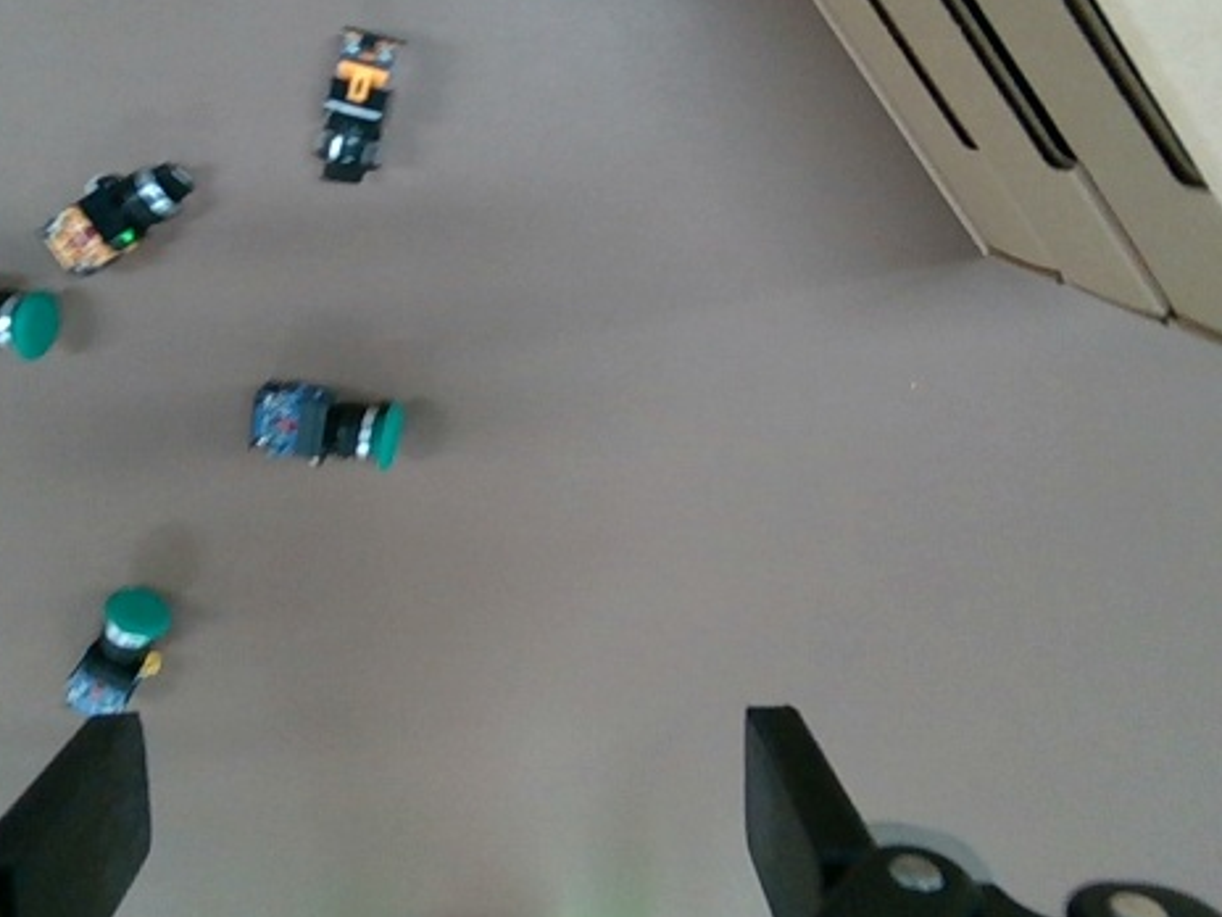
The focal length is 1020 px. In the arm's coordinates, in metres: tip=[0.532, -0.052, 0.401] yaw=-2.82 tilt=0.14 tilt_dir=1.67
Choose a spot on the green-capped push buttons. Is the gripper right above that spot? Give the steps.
Green-capped push buttons: at (325, 422)
Where the gripper would land: (509, 275)
Offset right in the image ≈ -0.100 m
Offset up in the image ≈ -0.076 m
Image right, in the arm's axes = (cos(yaw), sin(yaw)) = (cos(-2.82), sin(-2.82)) = (-0.949, -0.316)
Image up, in the arm's axes = (-sin(yaw), cos(yaw)) = (0.316, -0.949)
Move = offset right × image right + offset up × image up = -0.100 × (-0.949, -0.316) + (-0.076) × (0.316, -0.949) = (0.071, 0.104) m
New position = tip + move = (0.532, -0.052) + (0.071, 0.104) = (0.603, 0.052) m
Distance to move = √(0.071² + 0.104²) = 0.126 m
Lined up (within 0.02 m)? 0.126 ≥ 0.02, so no
